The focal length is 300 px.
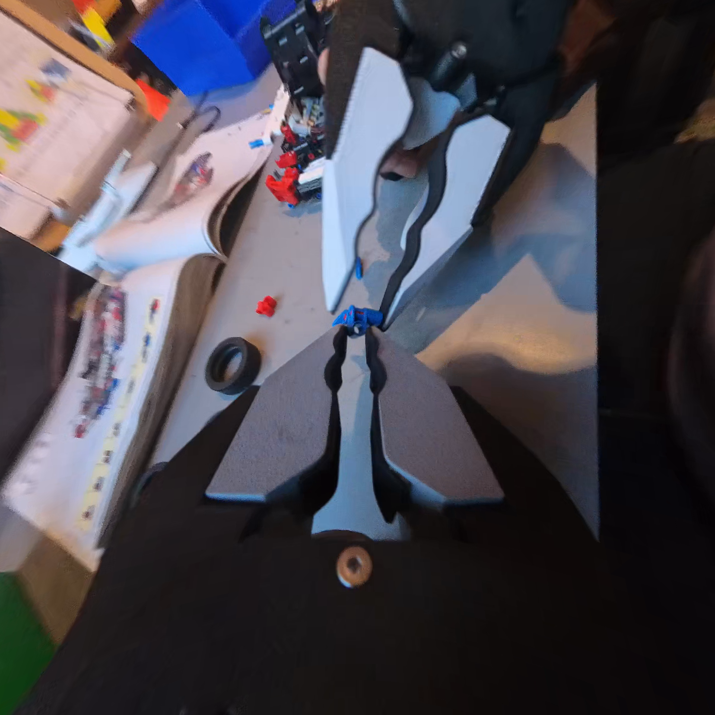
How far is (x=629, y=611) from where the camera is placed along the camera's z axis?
15.1 centimetres

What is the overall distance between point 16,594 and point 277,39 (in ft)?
1.542

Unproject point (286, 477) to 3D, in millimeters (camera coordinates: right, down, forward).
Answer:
(-16, 27, 68)

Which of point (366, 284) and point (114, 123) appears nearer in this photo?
point (366, 284)

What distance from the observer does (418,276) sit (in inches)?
5.55

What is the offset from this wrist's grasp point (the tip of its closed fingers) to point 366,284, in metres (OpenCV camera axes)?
(0.007, -0.036, 0.055)

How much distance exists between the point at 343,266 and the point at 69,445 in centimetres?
31.9

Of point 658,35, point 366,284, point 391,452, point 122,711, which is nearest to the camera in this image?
point 122,711

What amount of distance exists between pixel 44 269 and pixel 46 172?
16.2 centimetres

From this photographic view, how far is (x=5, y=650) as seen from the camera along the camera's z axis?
0.185m

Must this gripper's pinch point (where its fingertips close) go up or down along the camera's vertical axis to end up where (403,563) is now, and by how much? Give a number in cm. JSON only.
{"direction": "down", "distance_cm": 4.9}

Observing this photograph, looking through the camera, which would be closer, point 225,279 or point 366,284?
point 366,284

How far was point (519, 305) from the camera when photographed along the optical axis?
155 mm

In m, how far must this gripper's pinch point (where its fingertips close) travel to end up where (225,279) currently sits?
0.196

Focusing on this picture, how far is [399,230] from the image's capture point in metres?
0.214

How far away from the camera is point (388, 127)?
12.2cm

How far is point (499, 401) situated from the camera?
14.2 cm

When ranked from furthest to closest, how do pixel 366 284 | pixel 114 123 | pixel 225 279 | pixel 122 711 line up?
pixel 114 123 → pixel 225 279 → pixel 366 284 → pixel 122 711

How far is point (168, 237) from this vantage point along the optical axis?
0.304 metres

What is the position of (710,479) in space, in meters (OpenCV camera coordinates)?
(0.176, 0.061, 0.149)

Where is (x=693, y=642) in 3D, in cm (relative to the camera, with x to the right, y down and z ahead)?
(15.6, 13.2, 13.9)

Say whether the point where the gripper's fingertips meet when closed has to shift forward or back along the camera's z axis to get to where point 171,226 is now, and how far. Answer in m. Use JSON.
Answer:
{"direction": "forward", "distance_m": 0.150}

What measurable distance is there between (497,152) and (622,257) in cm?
15.8

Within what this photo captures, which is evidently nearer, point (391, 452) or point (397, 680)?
point (397, 680)

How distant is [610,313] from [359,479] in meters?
0.205

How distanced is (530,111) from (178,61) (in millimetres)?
693

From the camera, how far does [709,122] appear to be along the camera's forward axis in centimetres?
81.2
